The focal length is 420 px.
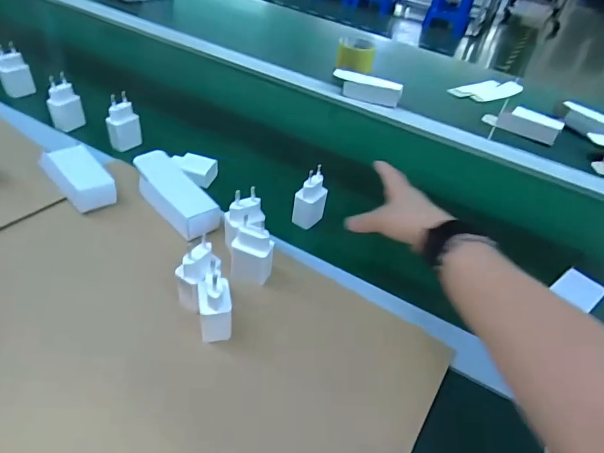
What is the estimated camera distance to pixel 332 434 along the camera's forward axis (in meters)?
0.437

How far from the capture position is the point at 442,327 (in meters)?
0.422

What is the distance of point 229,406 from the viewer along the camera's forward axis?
0.442 metres

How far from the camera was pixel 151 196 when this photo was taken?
1.631 ft

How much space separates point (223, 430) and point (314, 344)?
130mm

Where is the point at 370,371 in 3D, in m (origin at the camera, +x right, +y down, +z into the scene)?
(0.073, 0.156, 0.447)

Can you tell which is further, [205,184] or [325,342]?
[205,184]

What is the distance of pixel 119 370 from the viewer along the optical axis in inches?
15.87

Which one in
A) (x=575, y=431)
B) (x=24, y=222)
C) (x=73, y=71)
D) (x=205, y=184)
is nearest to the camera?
(x=575, y=431)

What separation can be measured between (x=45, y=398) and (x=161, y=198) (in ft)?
0.747

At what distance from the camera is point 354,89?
0.830m

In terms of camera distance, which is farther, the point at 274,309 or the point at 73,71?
the point at 73,71

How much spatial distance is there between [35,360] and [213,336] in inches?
6.04

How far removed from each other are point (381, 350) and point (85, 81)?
4.095 feet

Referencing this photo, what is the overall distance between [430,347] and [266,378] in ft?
0.588

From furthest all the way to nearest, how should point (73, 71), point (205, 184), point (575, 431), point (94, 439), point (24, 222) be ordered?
point (73, 71), point (205, 184), point (24, 222), point (94, 439), point (575, 431)

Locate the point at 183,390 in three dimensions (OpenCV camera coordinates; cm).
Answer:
(-12.3, 17.1, 43.1)

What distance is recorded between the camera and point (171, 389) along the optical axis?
0.426m

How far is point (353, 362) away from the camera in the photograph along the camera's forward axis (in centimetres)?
45.5

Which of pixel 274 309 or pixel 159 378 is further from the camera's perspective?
pixel 274 309

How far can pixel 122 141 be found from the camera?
610mm

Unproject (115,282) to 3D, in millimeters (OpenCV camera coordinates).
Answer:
(-196, 59, 437)

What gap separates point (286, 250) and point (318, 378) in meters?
0.147
